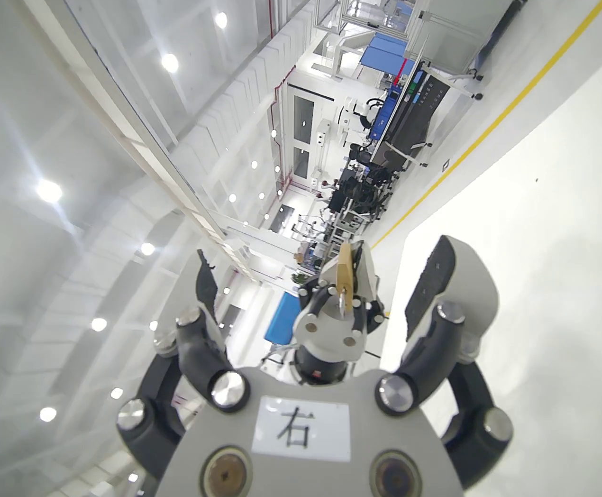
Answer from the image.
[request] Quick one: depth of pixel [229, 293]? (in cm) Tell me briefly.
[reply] The depth of pixel [229, 293] is 764.7cm.
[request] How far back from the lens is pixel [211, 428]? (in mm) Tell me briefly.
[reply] Pixel [211, 428] is at a depth of 64mm.
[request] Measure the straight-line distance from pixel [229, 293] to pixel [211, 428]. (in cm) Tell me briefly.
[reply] The distance from pixel [229, 293] to pixel [211, 428] is 807.1cm.
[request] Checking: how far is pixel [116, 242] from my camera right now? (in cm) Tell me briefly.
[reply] The z-distance from the camera to pixel [116, 242] is 374.5cm.
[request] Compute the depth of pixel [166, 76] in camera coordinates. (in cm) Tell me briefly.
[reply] The distance from the camera to pixel [166, 76] is 347.1cm.
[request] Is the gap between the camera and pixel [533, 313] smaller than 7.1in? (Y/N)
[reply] N
